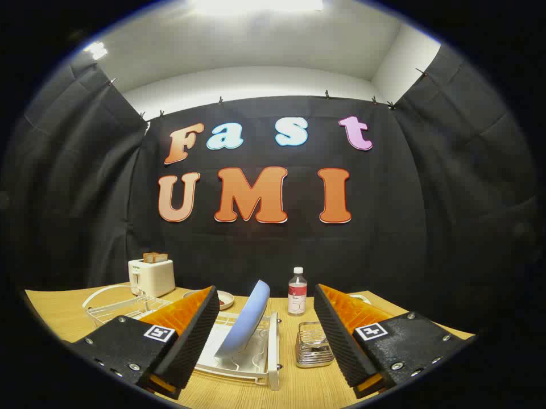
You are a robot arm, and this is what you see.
So which is further, the point at (290, 108) or the point at (337, 280)? -> point at (290, 108)
So which is further, the point at (161, 123) or the point at (400, 118)? -> point at (161, 123)
So which is further, the point at (175, 161) or the point at (318, 244)? -> point at (175, 161)
How far is the point at (235, 100) from me, looking through this camera (centimetres)? -> 106.8
I need the actual distance from the point at (318, 244) to the point at (235, 100), not the on-screen one. In centimetres, please. -> 115.1
How far from the point at (290, 108) is the point at (337, 280) (centimetres)? -> 111.4
Give the 3D distance separating the point at (175, 161) and the point at (161, 123). In centimetres, please. -> 48.4
